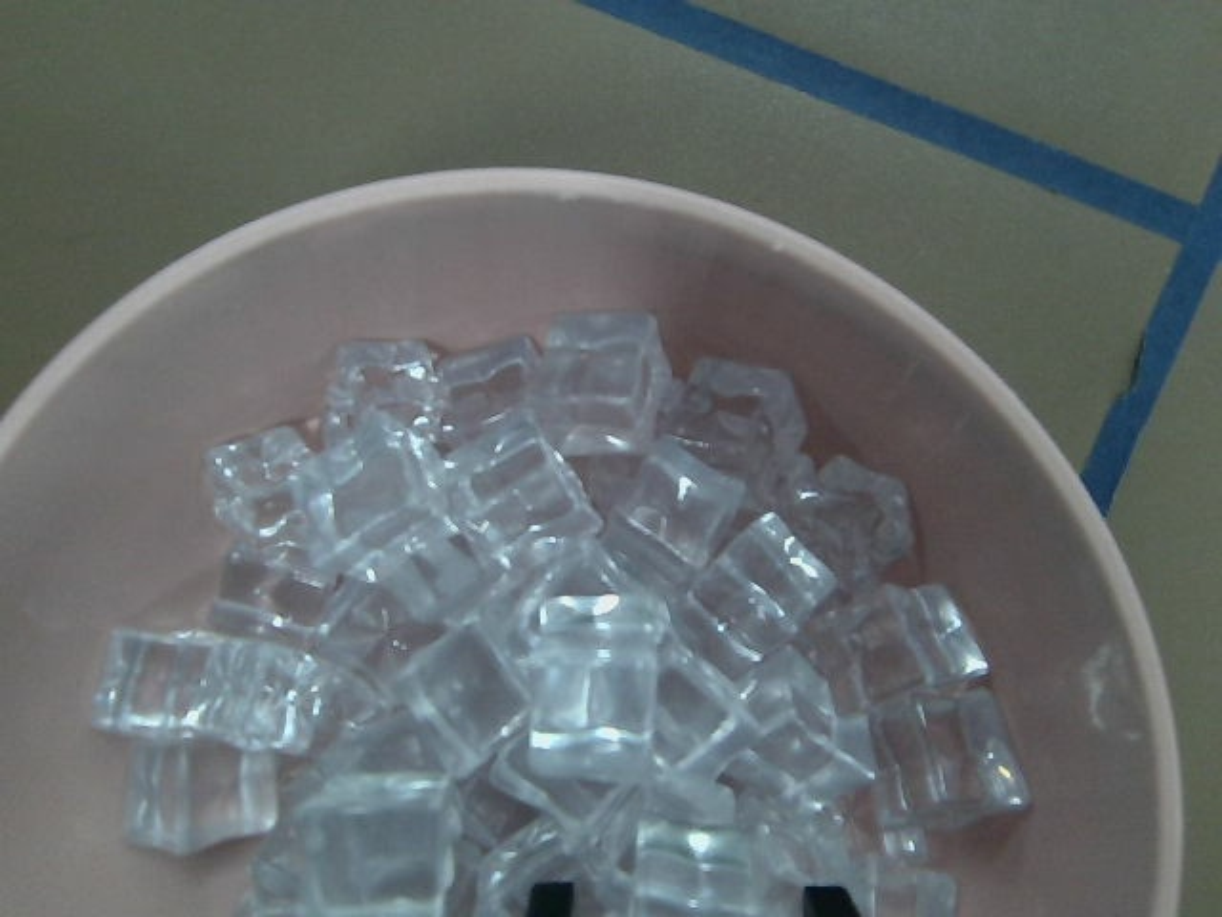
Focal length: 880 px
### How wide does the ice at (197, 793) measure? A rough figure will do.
Around 3cm

